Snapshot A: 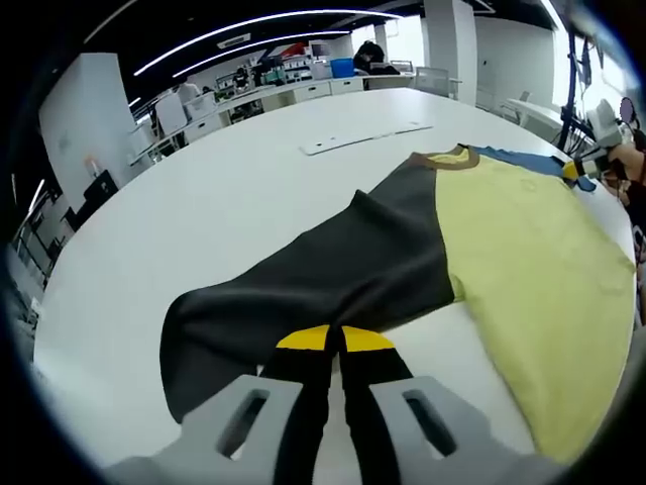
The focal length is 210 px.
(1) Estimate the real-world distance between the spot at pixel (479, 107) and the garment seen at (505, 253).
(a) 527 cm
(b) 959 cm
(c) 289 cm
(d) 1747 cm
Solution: a
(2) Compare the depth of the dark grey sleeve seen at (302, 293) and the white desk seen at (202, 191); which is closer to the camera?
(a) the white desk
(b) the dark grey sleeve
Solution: b
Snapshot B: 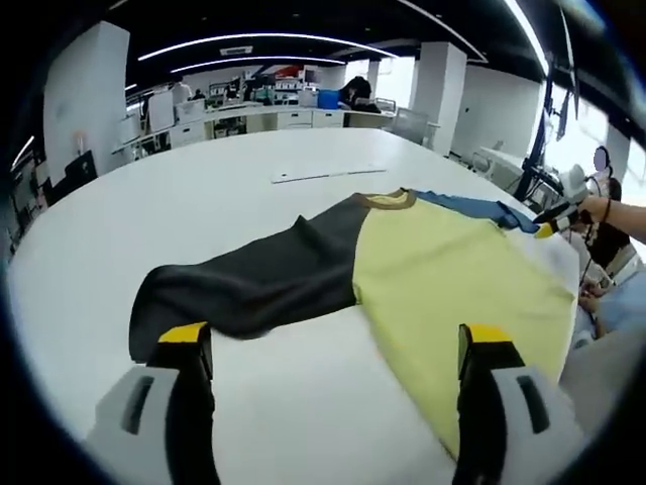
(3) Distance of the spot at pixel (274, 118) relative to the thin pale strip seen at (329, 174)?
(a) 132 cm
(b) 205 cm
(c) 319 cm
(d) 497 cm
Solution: b
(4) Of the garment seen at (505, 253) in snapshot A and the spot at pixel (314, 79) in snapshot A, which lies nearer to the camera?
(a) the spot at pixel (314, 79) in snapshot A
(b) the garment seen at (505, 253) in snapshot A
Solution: b
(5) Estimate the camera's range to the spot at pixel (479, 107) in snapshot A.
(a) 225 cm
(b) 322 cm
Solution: b
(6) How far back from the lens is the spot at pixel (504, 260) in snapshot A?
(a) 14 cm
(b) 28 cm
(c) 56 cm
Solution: a
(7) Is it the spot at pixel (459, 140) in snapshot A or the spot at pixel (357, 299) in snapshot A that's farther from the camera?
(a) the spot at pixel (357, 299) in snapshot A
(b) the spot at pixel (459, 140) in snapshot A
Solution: b
